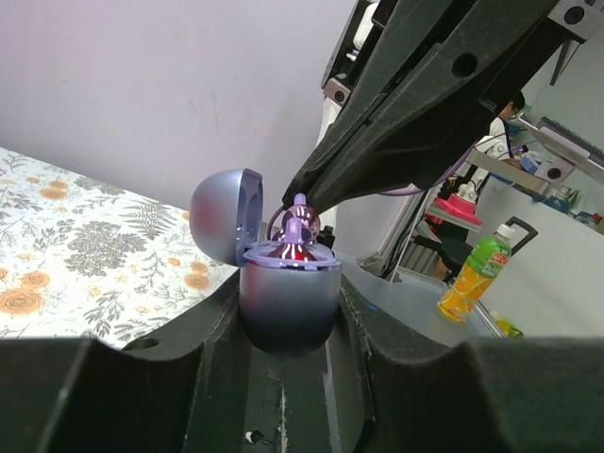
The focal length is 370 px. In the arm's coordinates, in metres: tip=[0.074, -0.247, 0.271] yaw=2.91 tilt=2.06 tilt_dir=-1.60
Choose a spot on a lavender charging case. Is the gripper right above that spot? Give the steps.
Lavender charging case: at (288, 296)
Spot straight below the gripper: (291, 274)
Offset right in the picture ≈ -0.008 m
Offset up in the picture ≈ -0.058 m
Picture right, in the arm's axes = (cos(yaw), sin(yaw)) = (cos(2.91), sin(2.91)) = (-0.973, 0.230)
Picture up, in the arm's axes = (-sin(yaw), cos(yaw)) = (-0.230, -0.973)
Move = offset right · picture right + offset up · picture up = -0.008 · (-0.973, 0.230) + (-0.058) · (-0.230, -0.973) = (0.021, 0.055) m
New position = tip + move = (0.074, -0.247) + (0.021, 0.055) = (0.095, -0.192) m
Length of the move = √(0.021² + 0.055²) = 0.059 m
Lined up (within 0.02 m)? 0.059 ≥ 0.02, so no
